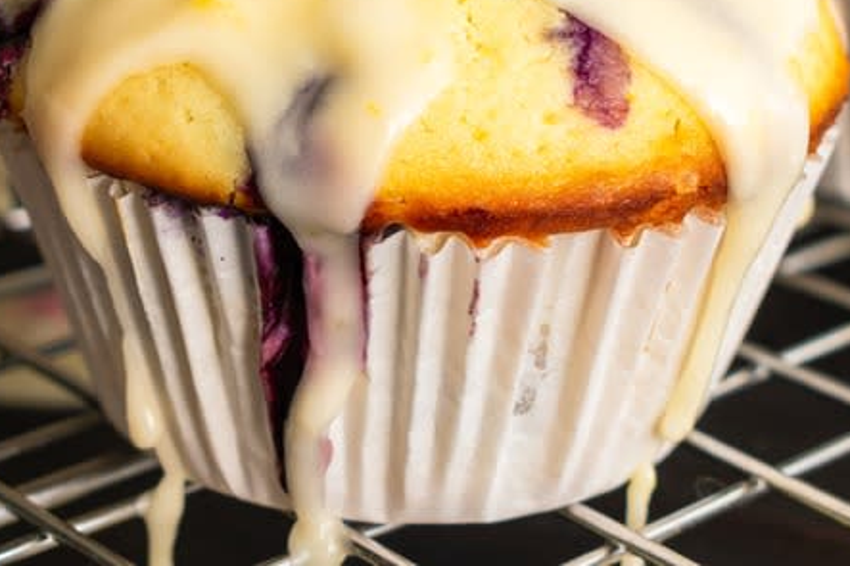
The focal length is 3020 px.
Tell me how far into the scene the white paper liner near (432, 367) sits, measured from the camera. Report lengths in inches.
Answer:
Somewhere near 10.3 inches.
